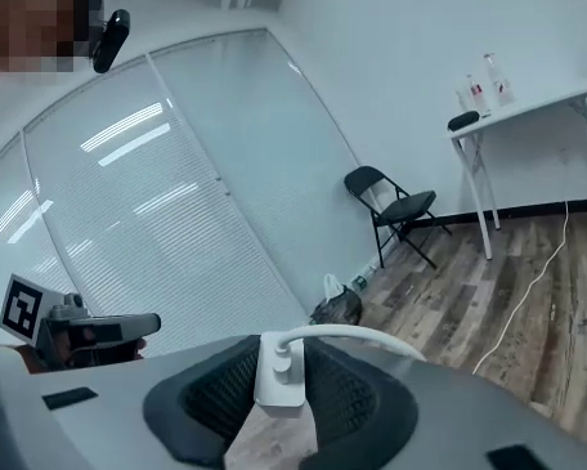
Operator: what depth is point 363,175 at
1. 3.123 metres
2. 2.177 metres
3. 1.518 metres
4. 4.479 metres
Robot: 3.
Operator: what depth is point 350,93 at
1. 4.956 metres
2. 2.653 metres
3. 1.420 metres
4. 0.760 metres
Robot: 3.
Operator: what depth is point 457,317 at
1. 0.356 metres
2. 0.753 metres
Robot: 2.
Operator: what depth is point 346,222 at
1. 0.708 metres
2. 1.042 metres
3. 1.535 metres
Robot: 3.
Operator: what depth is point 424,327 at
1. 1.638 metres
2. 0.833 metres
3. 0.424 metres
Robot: 2.
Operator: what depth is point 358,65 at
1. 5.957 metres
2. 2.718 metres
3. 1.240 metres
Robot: 3.
